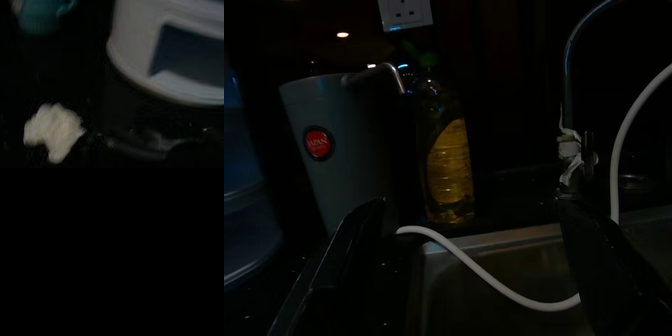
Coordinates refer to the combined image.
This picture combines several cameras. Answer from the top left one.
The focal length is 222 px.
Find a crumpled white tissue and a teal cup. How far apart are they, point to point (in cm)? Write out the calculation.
Crumpled white tissue: pixel (53, 130), depth ≈ 20.4 cm
Teal cup: pixel (40, 4), depth ≈ 30.5 cm
Offset in the image plane ≈ 17.3 cm
Depth offset = 30.5 - 20.4 = 10.1 cm
Total distance = √(offset in the image plane² + depth offset²) = √(17.3² + 10.1²) = 20.0 cm
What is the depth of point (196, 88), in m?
0.28
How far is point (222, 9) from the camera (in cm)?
21.4
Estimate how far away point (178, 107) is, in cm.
27.6
